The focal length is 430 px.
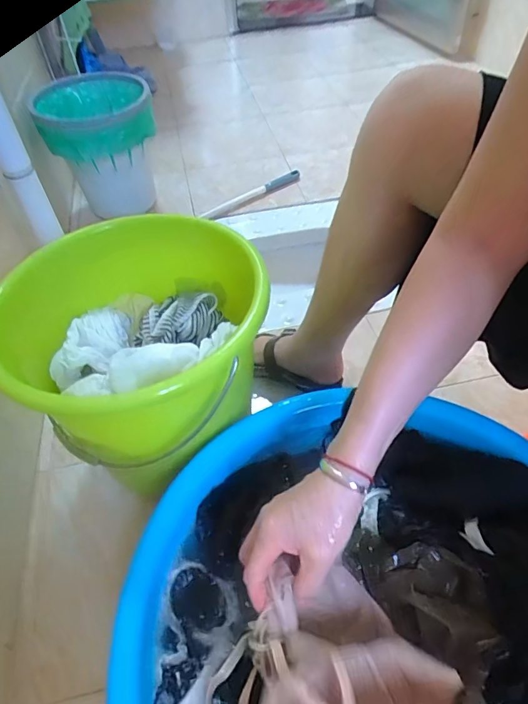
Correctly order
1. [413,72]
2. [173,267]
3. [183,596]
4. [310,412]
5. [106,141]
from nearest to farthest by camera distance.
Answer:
[413,72], [183,596], [310,412], [173,267], [106,141]

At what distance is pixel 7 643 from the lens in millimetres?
519

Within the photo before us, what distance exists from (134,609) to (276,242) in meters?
0.875

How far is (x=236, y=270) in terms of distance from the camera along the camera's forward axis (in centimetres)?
59.7

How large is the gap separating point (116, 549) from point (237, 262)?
41.5cm

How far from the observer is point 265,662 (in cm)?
35.7

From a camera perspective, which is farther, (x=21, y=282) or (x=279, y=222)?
(x=279, y=222)

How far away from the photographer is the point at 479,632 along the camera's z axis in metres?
0.346

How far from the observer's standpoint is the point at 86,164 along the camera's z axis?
0.953m

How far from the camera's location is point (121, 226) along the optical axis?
1.874ft

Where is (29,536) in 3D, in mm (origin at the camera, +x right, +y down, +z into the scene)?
(-342, 269, 629)

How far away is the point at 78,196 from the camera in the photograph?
1.213 m

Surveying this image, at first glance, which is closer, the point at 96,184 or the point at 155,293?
the point at 155,293

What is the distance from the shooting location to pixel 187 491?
490mm

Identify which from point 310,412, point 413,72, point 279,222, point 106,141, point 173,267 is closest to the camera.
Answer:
point 413,72

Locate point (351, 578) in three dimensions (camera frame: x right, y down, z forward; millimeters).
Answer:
(84, 216, 413)

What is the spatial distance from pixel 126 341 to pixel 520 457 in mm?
514

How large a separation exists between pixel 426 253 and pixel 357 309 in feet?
0.727

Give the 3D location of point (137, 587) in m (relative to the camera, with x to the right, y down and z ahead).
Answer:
(-0.127, 0.235, 0.432)

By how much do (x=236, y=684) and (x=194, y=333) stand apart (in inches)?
15.03

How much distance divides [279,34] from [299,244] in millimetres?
1478

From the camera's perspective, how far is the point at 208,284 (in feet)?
2.144

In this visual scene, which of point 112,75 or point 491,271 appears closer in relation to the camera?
point 491,271
